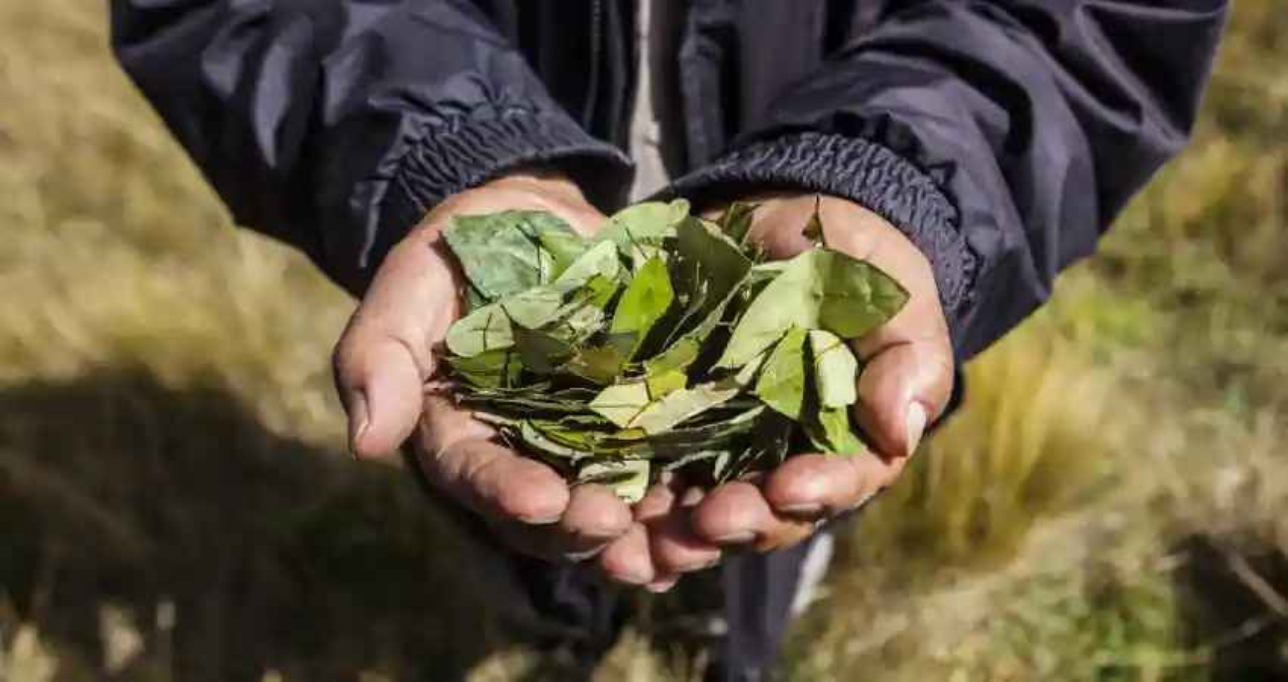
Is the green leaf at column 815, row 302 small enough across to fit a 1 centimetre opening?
No
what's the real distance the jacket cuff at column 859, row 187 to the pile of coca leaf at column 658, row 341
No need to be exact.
9 centimetres
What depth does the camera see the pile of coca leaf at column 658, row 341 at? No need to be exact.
66 centimetres
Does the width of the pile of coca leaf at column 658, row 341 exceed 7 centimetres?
Yes
